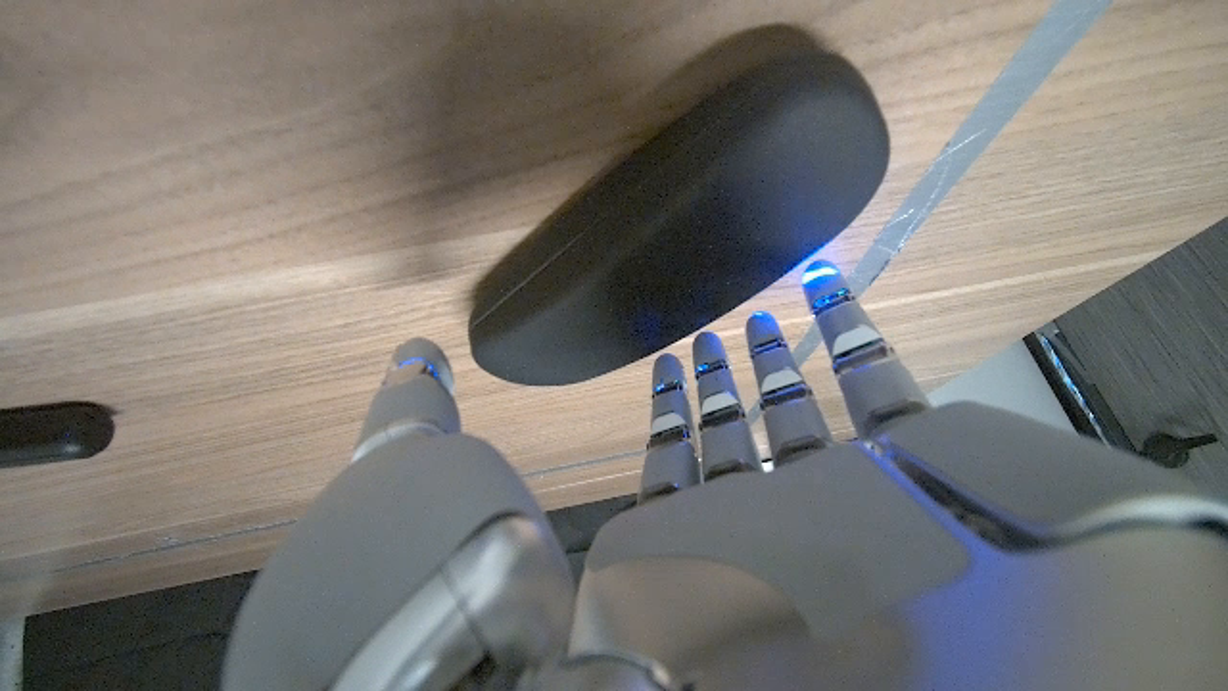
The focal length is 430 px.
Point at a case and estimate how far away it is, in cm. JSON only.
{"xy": [693, 202], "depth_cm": 11.8}
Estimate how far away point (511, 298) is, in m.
0.150
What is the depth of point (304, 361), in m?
0.196
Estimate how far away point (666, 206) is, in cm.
11.9
